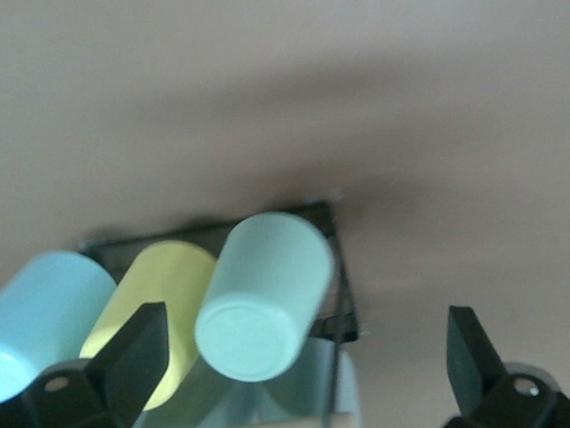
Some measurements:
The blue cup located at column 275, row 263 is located 111mm from the end effector's fingertips.
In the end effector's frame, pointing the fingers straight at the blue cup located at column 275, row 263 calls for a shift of 27mm to the left and 21mm down.
